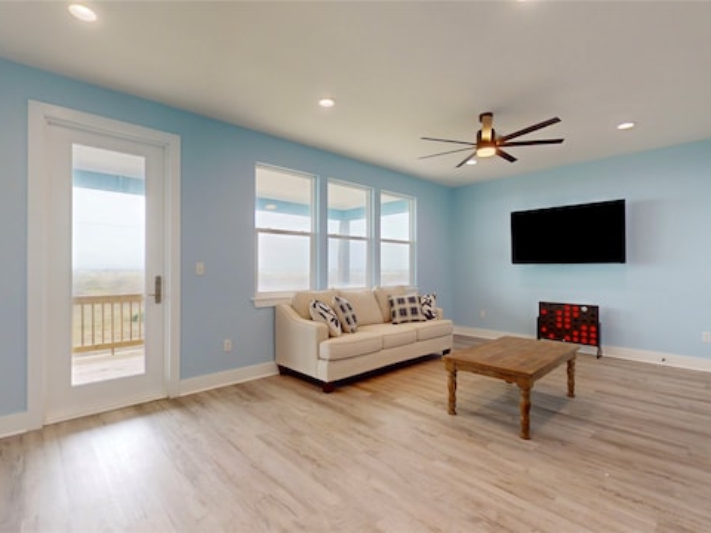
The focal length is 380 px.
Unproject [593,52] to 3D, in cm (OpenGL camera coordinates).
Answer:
(160, 145, -261)

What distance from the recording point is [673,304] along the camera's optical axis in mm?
4692

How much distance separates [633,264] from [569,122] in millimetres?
2293

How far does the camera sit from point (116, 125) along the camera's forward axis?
3132mm

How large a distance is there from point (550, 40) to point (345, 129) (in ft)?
6.77

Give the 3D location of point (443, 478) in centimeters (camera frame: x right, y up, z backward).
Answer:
(49, -119, -215)

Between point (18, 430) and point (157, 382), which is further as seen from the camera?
point (157, 382)

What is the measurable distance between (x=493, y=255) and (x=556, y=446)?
4.15 m

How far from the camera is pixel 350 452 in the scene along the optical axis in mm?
2439

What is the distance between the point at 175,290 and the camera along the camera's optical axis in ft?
11.3

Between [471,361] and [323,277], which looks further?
[323,277]

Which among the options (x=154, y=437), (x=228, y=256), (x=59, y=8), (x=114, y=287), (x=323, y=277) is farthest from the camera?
(x=323, y=277)

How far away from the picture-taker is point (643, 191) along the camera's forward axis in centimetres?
488

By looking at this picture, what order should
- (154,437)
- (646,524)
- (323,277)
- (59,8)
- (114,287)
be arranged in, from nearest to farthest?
(646,524), (59,8), (154,437), (114,287), (323,277)

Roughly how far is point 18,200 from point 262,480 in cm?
258

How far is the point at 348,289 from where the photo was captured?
16.9ft

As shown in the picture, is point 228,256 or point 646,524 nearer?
point 646,524

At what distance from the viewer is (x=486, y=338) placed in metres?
6.36

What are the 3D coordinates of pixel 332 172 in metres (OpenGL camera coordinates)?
(-0.30, 1.20, -4.87)

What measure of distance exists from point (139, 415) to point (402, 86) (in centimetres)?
336

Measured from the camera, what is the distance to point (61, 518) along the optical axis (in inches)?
69.3

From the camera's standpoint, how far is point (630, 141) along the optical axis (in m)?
4.48

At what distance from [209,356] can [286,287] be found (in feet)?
3.78
